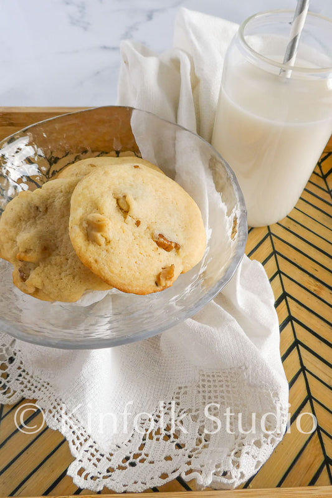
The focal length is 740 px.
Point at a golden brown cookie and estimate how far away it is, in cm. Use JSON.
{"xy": [135, 227], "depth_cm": 37.7}
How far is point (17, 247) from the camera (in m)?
0.386
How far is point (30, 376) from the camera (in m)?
0.401
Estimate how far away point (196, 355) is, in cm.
40.2
